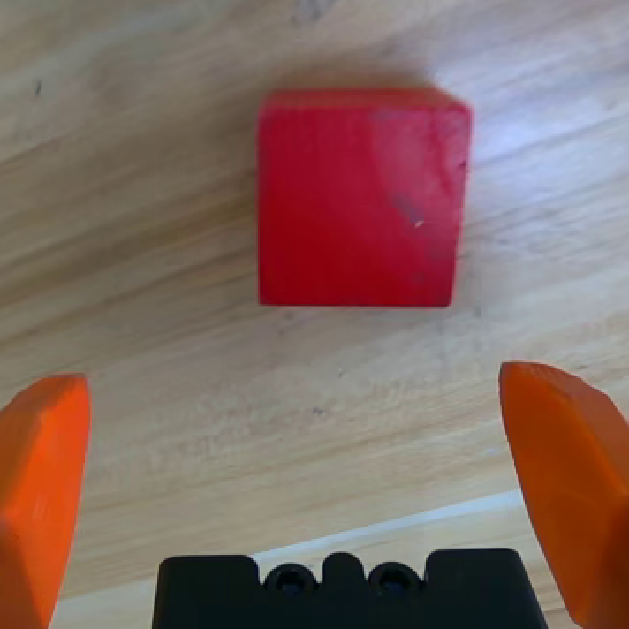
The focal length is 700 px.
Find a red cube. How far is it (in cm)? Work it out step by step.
Position in the image: (363, 168)
Endpoints: (261, 195), (462, 198)
Apparent size = √((462 - 261)² + (198 - 195)²) = 201 px
Real size ≈ 3.9 cm
Depth = focal length × real size / apparent size = 700 × 3.9 / 201 = 13.6 cm
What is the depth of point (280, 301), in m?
0.146
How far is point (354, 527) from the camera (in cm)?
21.9
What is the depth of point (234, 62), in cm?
16.3
